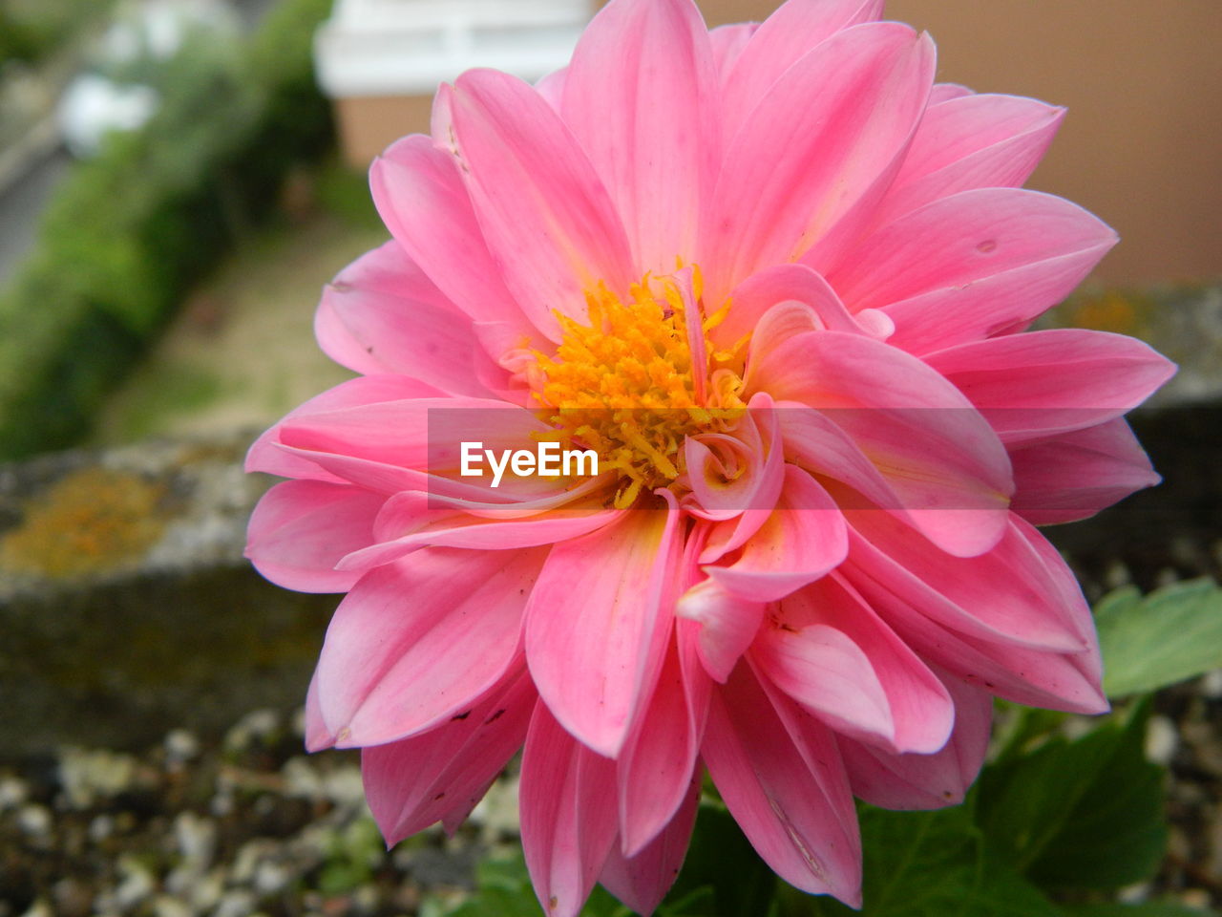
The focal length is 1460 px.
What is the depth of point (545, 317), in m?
0.18
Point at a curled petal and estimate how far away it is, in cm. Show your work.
Pixel: (899, 429)
Endpoints: (790, 339), (1007, 515)
Apparent span = sqrt((1007 - 790)^2 + (515 - 339)^2) = 279 px
Real span: about 2.8 cm
Distance from the camera = focal length * real span / apparent span = 1460 * 2.8 / 279 = 14.7 cm
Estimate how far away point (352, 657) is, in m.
0.16
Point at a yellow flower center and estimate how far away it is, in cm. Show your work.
Pixel: (638, 382)
Endpoints: (599, 470), (694, 269)
Apparent span = sqrt((694 - 599)^2 + (470 - 269)^2) = 222 px
Real span: about 2.6 cm
Distance from the camera = focal length * real span / apparent span = 1460 * 2.6 / 222 = 17.1 cm
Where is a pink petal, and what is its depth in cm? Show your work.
Pixel: (972, 265)
Endpoints: (842, 296), (1111, 230)
Apparent span = sqrt((1111 - 842)^2 + (296 - 230)^2) = 277 px
Real span: about 2.9 cm
Distance from the camera = focal length * real span / apparent span = 1460 * 2.9 / 277 = 15.3 cm
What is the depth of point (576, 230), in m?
0.18
